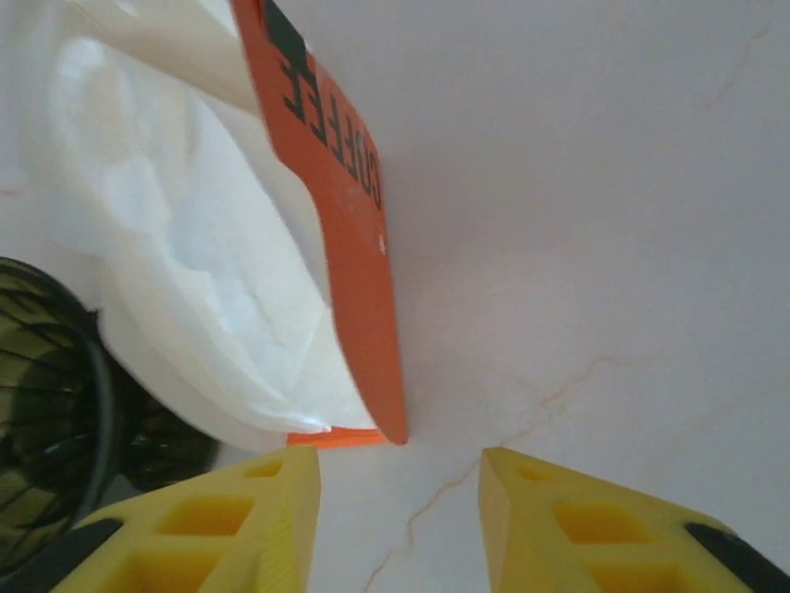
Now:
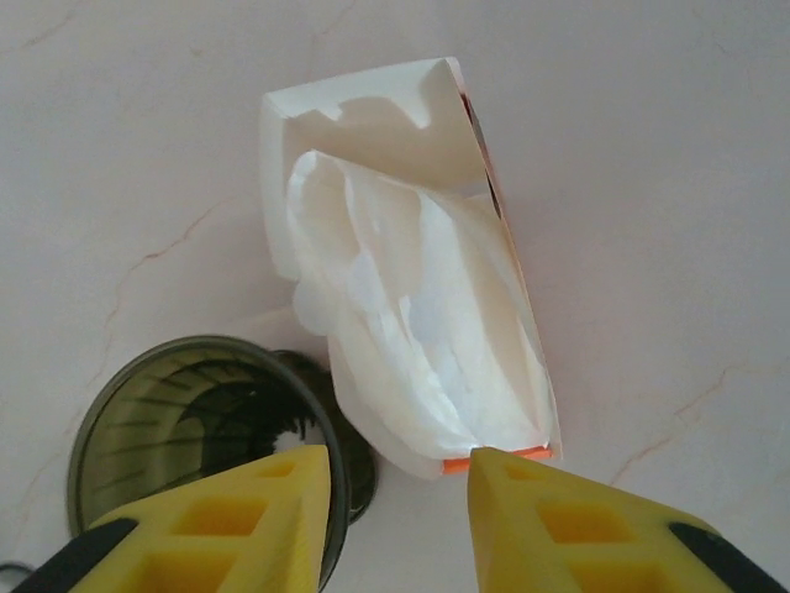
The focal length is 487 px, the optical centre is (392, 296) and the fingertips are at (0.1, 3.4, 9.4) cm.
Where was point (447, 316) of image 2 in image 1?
[232, 244]
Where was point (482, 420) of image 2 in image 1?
[305, 385]
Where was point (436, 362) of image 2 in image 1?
[227, 302]
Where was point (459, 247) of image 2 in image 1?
[243, 164]
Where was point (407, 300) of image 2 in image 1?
[178, 217]
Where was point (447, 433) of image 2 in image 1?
[264, 395]
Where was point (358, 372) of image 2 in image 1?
[137, 310]
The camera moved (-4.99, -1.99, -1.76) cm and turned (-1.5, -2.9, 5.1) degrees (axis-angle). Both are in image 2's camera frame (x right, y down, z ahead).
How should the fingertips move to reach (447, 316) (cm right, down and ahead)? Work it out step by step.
Same point in image 1: (232, 244)
Lens distortion: small
Without the rotation = (232, 244) rotated by (1.5, 2.9, -5.1) degrees = (254, 245)
Disparity in x = 254 - 447 = -193 px
Pixels from centre = 254 - 392 = -138 px
Depth = (focal length * move right - pixels from centre * move ahead) / disparity = (487 * (-4.99) - (-138) * (-1.76)) / (-193) = (-2430.13 - 242.88) / (-193) = -2673.01 / (-193) = 13.8 cm
Right of the camera = (x - centre x) * depth / focal length = (447 - 392) * 13.8 / 487 = 1.6 cm
Down from the camera = (y - centre y) * depth / focal length = (316 - 296) * 13.8 / 487 = 0.6 cm
From the fingertips = (right, down, depth) - fingertips = (1.6, 0.6, 13.8) - (0.1, 3.4, 9.4) = (1.5, -2.8, 4.4) cm
Between the fingers? no
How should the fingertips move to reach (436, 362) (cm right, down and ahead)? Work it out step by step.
Same point in image 1: (227, 302)
Lens distortion: small
Without the rotation = (227, 302) rotated by (1.5, 2.9, -5.1) degrees = (255, 303)
Disparity in x = 255 - 436 = -181 px
Pixels from centre = 255 - 392 = -137 px
Depth = (focal length * move right - pixels from centre * move ahead) / disparity = (487 * (-4.99) - (-137) * (-1.76)) / (-181) = (-2430.13 - 241.12) / (-181) = -2671.25 / (-181) = 14.8 cm
Right of the camera = (x - centre x) * depth / focal length = (436 - 392) * 14.8 / 487 = 1.3 cm
Down from the camera = (y - centre y) * depth / focal length = (362 - 296) * 14.8 / 487 = 2.0 cm
From the fingertips = (right, down, depth) - fingertips = (1.3, 2.0, 14.8) - (0.1, 3.4, 9.4) = (1.2, -1.4, 5.4) cm
Between the fingers? no
